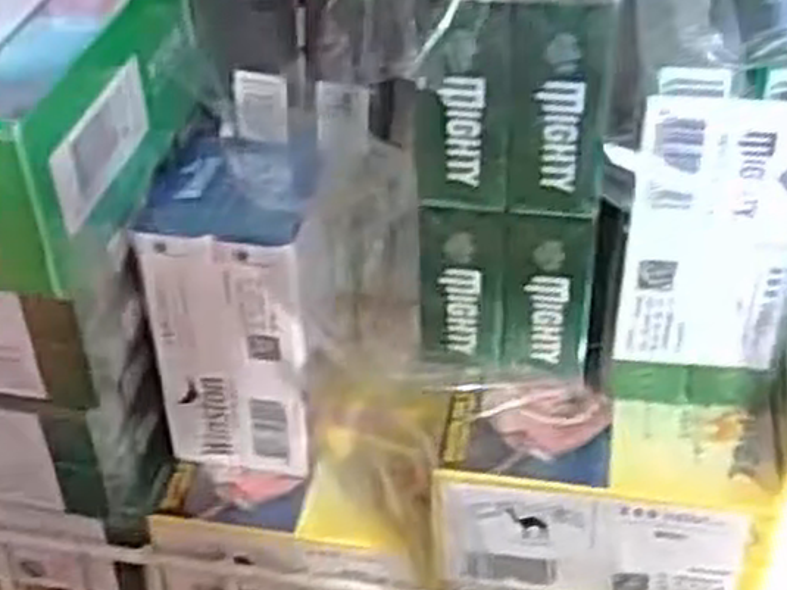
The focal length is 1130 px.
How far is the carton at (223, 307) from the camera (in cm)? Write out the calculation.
Edge pixels: (231, 138), (219, 466)
Actual size ~ 9.7 cm
Size in the image = sqrt((231 - 219)**2 + (466 - 138)**2) = 328 px
Distance = focal length * actual size / size in the image = 1130 * 9.7 / 328 = 33.4 cm
